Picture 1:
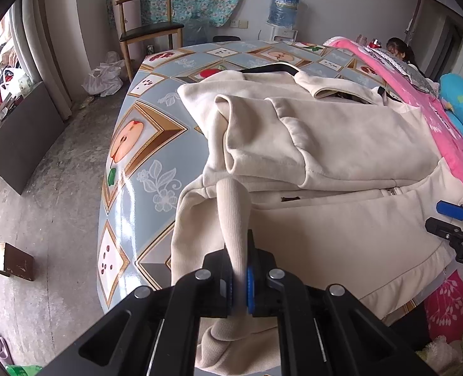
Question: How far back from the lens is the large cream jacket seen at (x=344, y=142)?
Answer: Close to 19.2 centimeters.

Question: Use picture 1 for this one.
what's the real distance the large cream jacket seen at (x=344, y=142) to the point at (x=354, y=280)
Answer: 15.3 centimeters or so.

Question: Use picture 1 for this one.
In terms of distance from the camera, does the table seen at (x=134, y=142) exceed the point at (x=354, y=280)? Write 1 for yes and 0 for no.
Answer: 1

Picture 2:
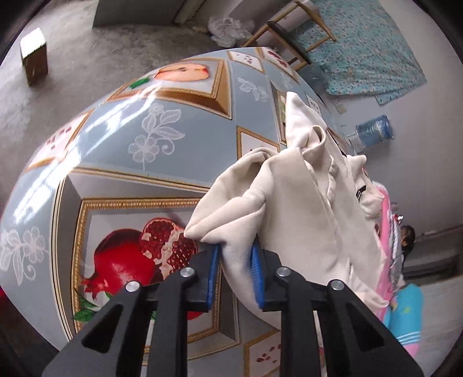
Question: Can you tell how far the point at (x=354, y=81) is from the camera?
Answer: Roughly 106.0 centimeters from the viewpoint.

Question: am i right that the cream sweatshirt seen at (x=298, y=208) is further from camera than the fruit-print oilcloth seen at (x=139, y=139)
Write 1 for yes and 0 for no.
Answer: 1

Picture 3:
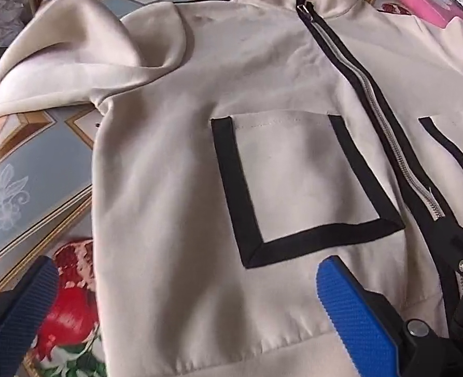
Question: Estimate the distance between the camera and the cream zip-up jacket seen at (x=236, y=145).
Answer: About 22.3 centimeters from the camera.

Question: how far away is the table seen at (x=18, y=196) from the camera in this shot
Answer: Close to 17.8 centimeters.

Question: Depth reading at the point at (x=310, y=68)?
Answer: Depth: 30.1 centimeters.

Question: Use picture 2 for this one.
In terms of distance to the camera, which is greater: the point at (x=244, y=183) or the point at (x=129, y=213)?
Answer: It would be the point at (x=244, y=183).

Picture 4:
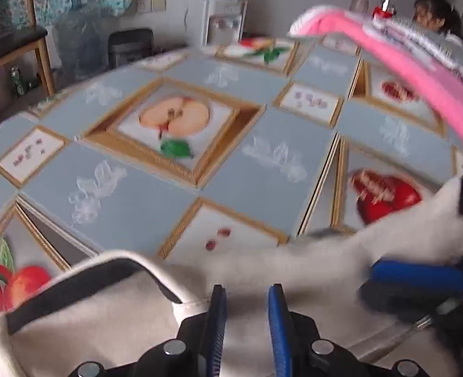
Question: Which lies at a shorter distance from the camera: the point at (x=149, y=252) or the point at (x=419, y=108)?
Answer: The point at (x=149, y=252) is closest.

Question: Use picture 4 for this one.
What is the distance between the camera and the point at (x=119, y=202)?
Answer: The camera is 17.3 centimeters from the point at (x=119, y=202).

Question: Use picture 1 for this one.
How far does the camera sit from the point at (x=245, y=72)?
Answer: Estimated at 26.1 centimeters.

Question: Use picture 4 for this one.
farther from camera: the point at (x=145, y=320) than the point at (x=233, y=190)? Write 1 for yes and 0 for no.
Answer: 0

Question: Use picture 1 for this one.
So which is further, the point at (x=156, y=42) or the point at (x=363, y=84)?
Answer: The point at (x=156, y=42) is more distant.

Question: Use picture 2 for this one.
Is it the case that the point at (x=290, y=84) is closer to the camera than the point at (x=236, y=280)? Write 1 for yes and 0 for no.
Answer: 0

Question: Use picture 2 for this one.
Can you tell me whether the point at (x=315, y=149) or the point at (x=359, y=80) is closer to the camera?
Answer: I'd say the point at (x=315, y=149).

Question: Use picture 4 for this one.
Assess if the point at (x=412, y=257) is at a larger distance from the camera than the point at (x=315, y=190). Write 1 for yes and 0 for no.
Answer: 0

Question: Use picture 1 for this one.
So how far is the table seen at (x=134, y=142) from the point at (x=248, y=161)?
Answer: Looks like 14.0 centimeters.

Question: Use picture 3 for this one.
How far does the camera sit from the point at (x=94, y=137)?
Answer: The depth is 21.8 centimeters.

